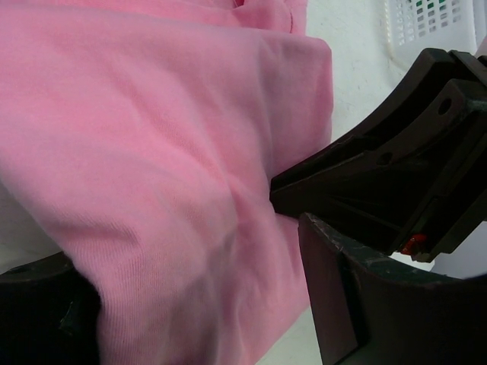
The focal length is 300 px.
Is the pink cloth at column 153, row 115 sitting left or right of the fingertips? Left.
